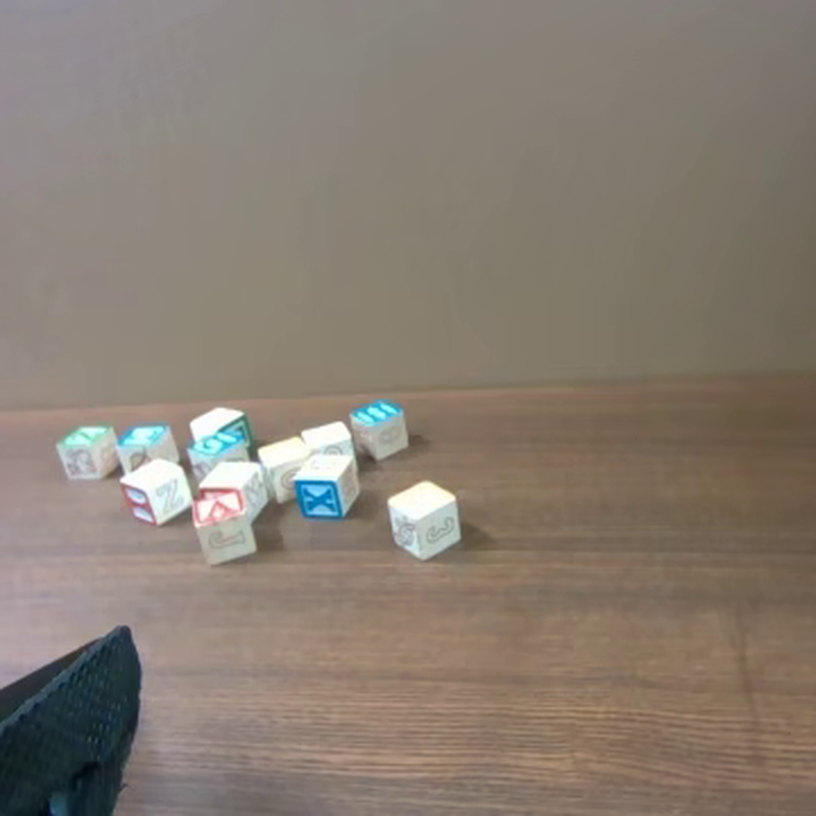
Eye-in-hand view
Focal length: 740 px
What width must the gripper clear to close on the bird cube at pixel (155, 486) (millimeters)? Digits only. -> 39
